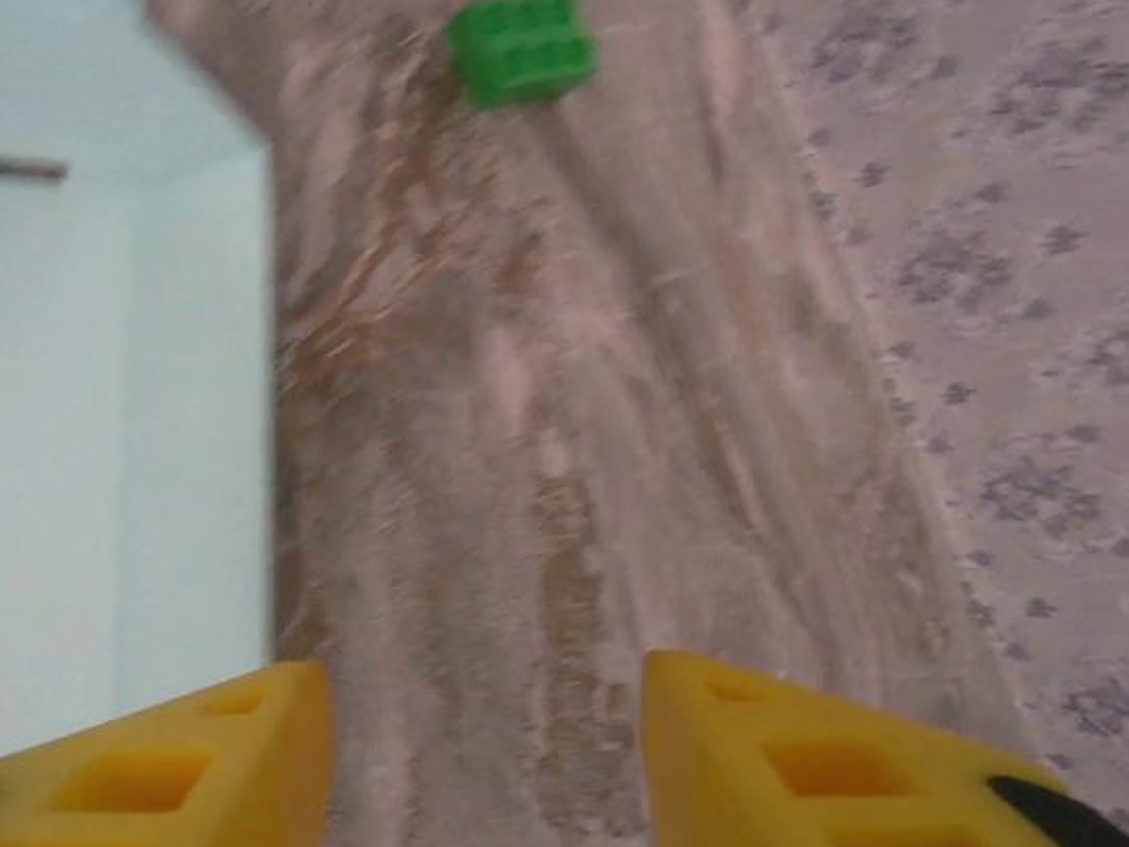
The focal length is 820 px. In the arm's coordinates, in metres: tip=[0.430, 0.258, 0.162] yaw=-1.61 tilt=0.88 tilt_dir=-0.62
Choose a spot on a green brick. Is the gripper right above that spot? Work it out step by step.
Green brick: at (523, 48)
Going straight down, the gripper lands at: (223, 655)
Error right in the image ≈ 0.093 m
Error up in the image ≈ 0.198 m
Image right, in the arm's axes = (cos(yaw), sin(yaw)) = (cos(-1.61), sin(-1.61)) = (-0.039, -0.999)
Image up, in the arm's axes = (-sin(yaw), cos(yaw)) = (0.999, -0.039)
Move = error right × image right + error up × image up = 0.093 × (-0.039, -0.999) + 0.198 × (0.999, -0.039) = (0.194, -0.101) m
Target = tip + move = (0.430, 0.258) + (0.194, -0.101) = (0.624, 0.157) m
Distance to move = √(0.194² + (-0.101)²) = 0.219 m
Lined up (within 0.02 m)? 0.219 ≥ 0.02, so no
